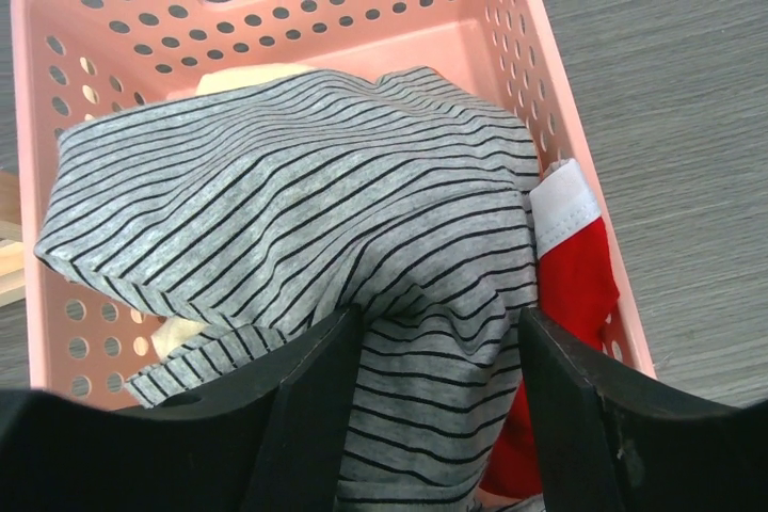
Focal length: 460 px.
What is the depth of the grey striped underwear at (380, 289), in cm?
14.5
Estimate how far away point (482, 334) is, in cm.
13.2
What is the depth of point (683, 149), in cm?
24.6
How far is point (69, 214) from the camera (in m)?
0.144
